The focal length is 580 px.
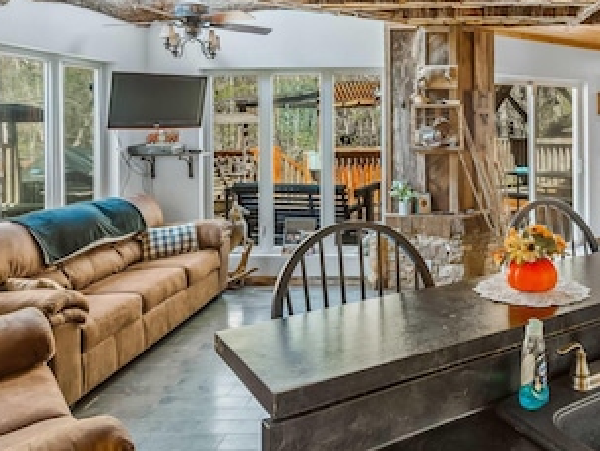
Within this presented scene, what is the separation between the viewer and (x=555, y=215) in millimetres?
6718

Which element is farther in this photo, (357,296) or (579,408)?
(357,296)

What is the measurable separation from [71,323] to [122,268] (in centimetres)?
167

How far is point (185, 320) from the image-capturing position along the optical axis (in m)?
5.20

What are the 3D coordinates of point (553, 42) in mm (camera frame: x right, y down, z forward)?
(2958, -2134, 6255)

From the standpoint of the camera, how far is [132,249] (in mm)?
5429

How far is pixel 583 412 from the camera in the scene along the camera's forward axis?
123 cm

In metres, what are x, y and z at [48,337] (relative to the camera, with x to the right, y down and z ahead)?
(-1.17, 0.53, 3.07)

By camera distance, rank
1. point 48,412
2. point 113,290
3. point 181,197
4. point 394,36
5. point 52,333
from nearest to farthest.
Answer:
point 48,412, point 52,333, point 113,290, point 394,36, point 181,197

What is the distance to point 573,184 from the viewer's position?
22.2 feet

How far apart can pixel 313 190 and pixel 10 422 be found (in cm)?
416

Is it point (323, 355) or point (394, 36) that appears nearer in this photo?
point (323, 355)

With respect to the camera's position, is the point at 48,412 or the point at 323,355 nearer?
the point at 323,355

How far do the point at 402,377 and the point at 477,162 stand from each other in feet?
14.2

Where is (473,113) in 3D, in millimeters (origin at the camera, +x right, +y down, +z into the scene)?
(1634, -1056, 5203)

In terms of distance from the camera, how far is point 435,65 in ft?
16.7

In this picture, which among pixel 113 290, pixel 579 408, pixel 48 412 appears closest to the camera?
pixel 579 408

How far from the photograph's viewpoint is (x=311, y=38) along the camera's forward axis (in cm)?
607

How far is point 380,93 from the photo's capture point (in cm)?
594

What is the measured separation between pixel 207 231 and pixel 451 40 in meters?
2.90

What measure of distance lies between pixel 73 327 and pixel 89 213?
1.70 meters

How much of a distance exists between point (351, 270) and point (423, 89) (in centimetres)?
213

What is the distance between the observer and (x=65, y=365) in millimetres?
3535
